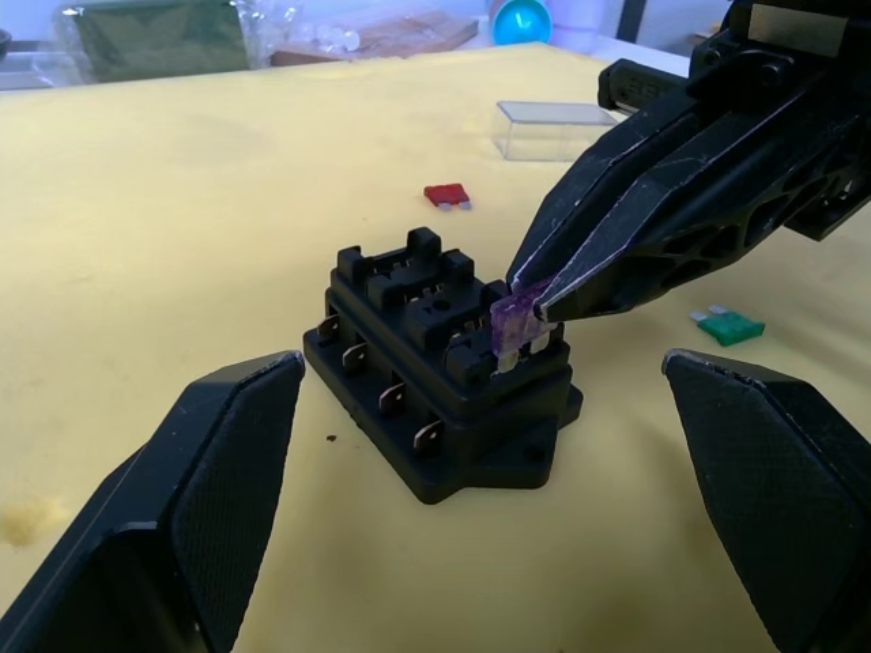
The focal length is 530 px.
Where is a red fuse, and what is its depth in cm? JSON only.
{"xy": [447, 197], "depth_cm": 25.5}
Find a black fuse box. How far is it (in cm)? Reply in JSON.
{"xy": [444, 376], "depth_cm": 11.9}
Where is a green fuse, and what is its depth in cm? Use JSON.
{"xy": [724, 324], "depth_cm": 17.9}
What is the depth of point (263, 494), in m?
0.080
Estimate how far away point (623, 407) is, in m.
0.146
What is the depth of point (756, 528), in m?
0.074
